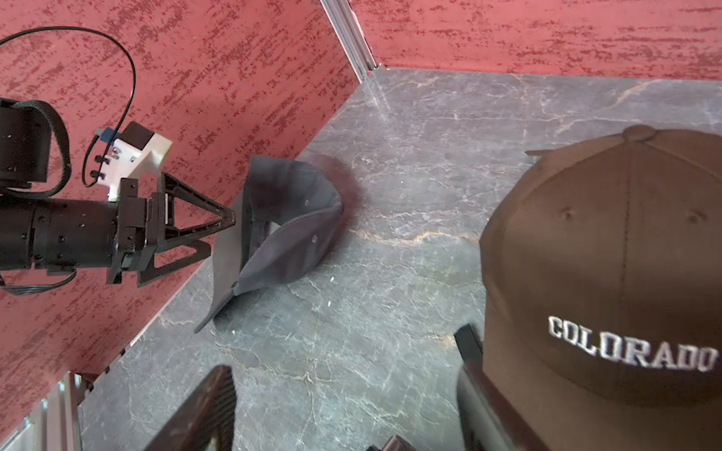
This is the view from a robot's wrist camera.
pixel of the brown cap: [636, 260]
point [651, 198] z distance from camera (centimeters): 20.2
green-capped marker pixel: Not found.
